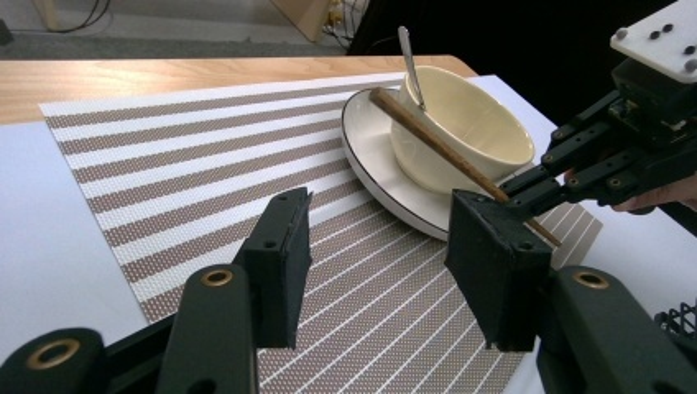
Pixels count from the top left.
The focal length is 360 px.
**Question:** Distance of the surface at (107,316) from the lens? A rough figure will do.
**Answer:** 158 millimeters

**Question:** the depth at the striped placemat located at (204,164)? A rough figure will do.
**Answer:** 236 millimeters

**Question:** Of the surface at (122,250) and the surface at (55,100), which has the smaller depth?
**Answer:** the surface at (122,250)

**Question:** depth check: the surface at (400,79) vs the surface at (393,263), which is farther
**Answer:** the surface at (400,79)

